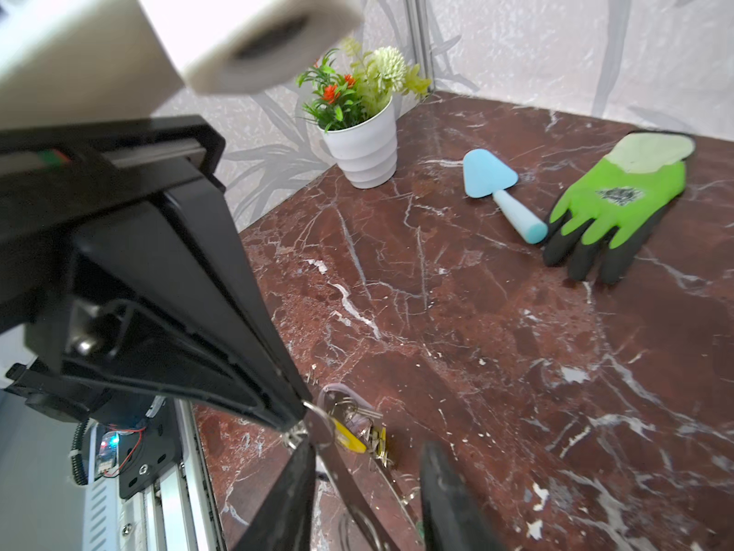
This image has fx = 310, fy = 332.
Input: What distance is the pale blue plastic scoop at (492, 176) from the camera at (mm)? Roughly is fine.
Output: 461mm
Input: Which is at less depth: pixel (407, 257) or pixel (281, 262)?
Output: Pixel (407, 257)
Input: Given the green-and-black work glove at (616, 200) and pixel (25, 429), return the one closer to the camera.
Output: The green-and-black work glove at (616, 200)
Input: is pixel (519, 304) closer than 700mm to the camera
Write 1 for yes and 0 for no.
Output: 1
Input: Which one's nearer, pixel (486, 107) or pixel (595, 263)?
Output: Pixel (595, 263)
